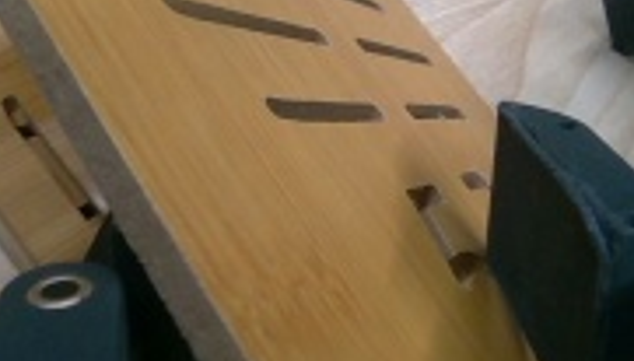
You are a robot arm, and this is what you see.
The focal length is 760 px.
The distance between the lens and the surface at (418,236) is 97 millimeters.
The range from the camera to the slotted bamboo board at (250,106) is 87 millimeters.
The photo places the surface at (159,173) at a depth of 68 millimeters.
The nearer to the camera, of the surface at (110,57) and the surface at (309,113), is the surface at (110,57).
A straight line from the surface at (110,57) to the surface at (243,159) would be 17 millimeters long.
The surface at (152,40) is at a depth of 80 millimeters.
The surface at (152,40) and the slotted bamboo board at (250,106) are 14 millimeters apart.
In camera coordinates, the surface at (243,159) has a depth of 79 millimeters.
